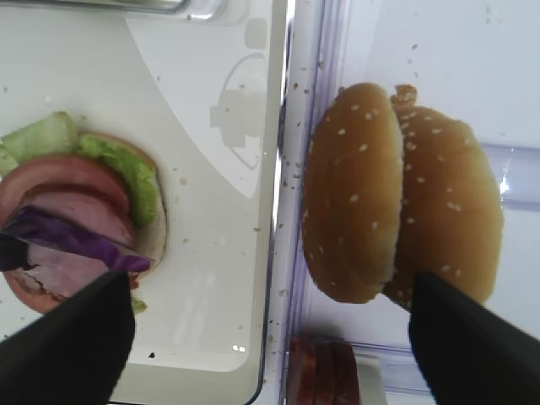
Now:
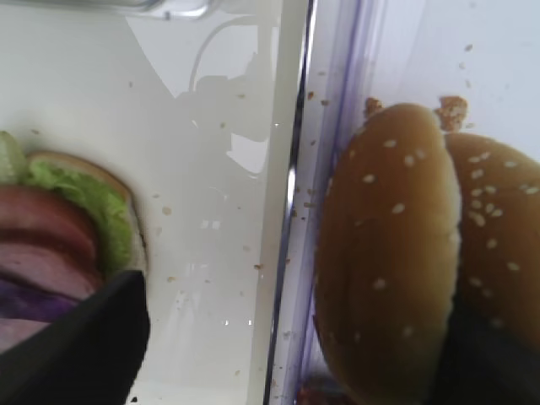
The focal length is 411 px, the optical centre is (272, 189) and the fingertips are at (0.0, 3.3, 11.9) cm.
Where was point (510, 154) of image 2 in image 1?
[430, 113]
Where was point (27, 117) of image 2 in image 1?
[78, 105]
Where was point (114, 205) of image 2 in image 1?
[143, 172]
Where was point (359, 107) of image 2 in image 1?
[334, 94]
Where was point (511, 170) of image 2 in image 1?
[428, 121]
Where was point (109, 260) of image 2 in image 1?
[138, 217]
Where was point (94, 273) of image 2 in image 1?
[127, 221]
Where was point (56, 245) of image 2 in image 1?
[101, 196]
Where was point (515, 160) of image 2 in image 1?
[432, 116]
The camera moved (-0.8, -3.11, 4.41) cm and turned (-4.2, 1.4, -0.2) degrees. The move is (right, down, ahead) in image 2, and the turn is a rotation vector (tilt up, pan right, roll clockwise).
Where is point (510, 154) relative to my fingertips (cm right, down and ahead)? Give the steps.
Same point in image 1: (430, 113)
Lens distortion: small
Without the rotation = (430, 113) rotated by (4.2, -1.4, 0.2) degrees = (421, 83)
Disparity in x = 421 − 510 = -89 px
Pixels from centre = 421 − 272 = 149 px
Depth = (focal length × move right − pixels from centre × move ahead) ÷ disparity = (411 × (-0.8) − 149 × 4.41) ÷ (-89) = (-328.8 − 657.09) ÷ (-89) = -985.89 ÷ (-89) = 11.1 cm
Right of the camera = (x − centre x) × depth ÷ focal length = (510 − 272) × 11.1 ÷ 411 = 6.4 cm
Down from the camera = (y − centre y) × depth ÷ focal length = (154 − 189) × 11.1 ÷ 411 = -0.9 cm
From the fingertips = (right, down, depth) − fingertips = (6.4, -0.9, 11.1) − (0.0, 3.3, 11.9) = (6.4, -4.2, -0.8) cm
Would the fingertips close on that exact spot? no
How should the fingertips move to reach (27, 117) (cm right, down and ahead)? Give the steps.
Same point in image 1: (78, 105)
Lens distortion: small
Without the rotation = (78, 105) rotated by (4.2, -1.4, 0.2) degrees = (62, 71)
Disparity in y = 71 − 117 = -46 px
Pixels from centre = 71 − 189 = -118 px
Depth = (focal length × move down − pixels from centre × move ahead) ÷ disparity = (411 × (-3.11) − (-118) × 4.41) ÷ (-46) = (-1278.21 − (-520.38)) ÷ (-46) = -757.83 ÷ (-46) = 16.5 cm
Right of the camera = (x − centre x) × depth ÷ focal length = (27 − 272) × 16.5 ÷ 411 = -9.8 cm
Down from the camera = (y − centre y) × depth ÷ focal length = (117 − 189) × 16.5 ÷ 411 = -2.9 cm
From the fingertips = (right, down, depth) − fingertips = (-9.8, -2.9, 16.5) − (0.0, 3.3, 11.9) = (-9.8, -6.2, 4.6) cm
Would the fingertips close on that exact spot? no
